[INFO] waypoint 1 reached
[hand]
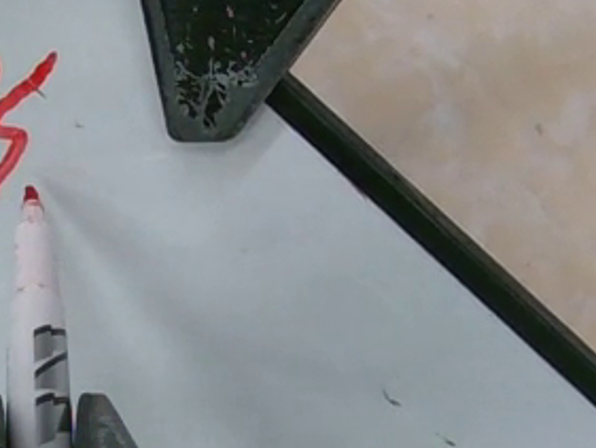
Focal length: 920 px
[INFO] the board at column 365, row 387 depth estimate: 18.5 centimeters
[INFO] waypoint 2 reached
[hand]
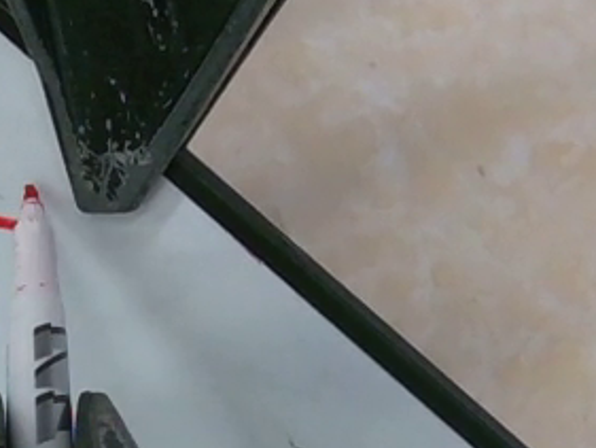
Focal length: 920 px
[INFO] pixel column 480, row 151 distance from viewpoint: 42.1 centimeters
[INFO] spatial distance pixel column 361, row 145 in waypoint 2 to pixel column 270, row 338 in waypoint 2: 22.7 centimeters
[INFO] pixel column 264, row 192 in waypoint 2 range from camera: 38.1 centimeters
